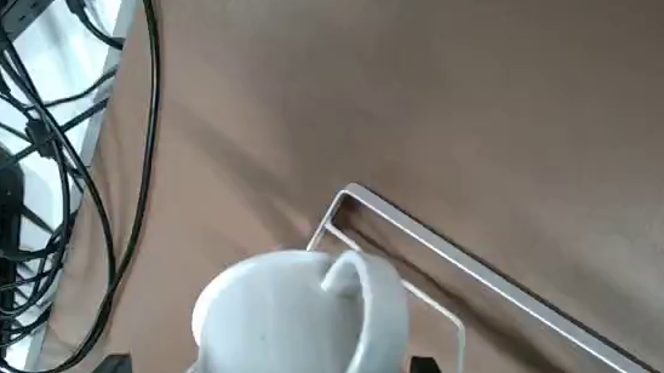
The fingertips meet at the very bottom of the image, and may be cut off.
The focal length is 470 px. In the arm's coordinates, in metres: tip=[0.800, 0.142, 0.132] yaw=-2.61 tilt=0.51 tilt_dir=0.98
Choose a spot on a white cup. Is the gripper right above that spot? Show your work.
White cup: pixel (301, 331)
Where the gripper would land: (274, 363)
Gap right in the picture ≈ 0.011 m
Gap up in the picture ≈ 0.017 m
Picture right, in the arm's axes = (cos(yaw), sin(yaw)) = (cos(-2.61), sin(-2.61)) = (-0.862, -0.507)
Picture up, in the arm's axes = (-sin(yaw), cos(yaw)) = (0.507, -0.862)
Move = gap right · picture right + gap up · picture up = 0.011 · (-0.862, -0.507) + 0.017 · (0.507, -0.862) = (-0.001, -0.020) m
New position = tip + move = (0.800, 0.142) + (-0.001, -0.020) = (0.799, 0.122) m
Length of the move = √((-0.001)² + (-0.020)²) = 0.02002 m
Lined up (within 0.02 m)? 0.02002 ≥ 0.02, so no
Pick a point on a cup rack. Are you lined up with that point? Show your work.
Cup rack: pixel (561, 325)
Where the gripper would land: (274, 363)
Gap right in the picture ≈ 0.092 m
Gap up in the picture ≈ -0.039 m, after correcting for the viewing angle (in raw pixels, the point is above the landing spot)
Picture right, in the arm's axes = (cos(yaw), sin(yaw)) = (cos(-2.61), sin(-2.61)) = (-0.862, -0.507)
Picture up, in the arm's axes = (-sin(yaw), cos(yaw)) = (0.507, -0.862)
Move = gap right · picture right + gap up · picture up = 0.092 · (-0.862, -0.507) + (-0.039) · (0.507, -0.862) = (-0.099, -0.013) m
New position = tip + move = (0.800, 0.142) + (-0.099, -0.013) = (0.701, 0.129) m
Length of the move = √((-0.099)² + (-0.013)²) = 0.100 m
Lined up (within 0.02 m)? 0.100 ≥ 0.02, so no
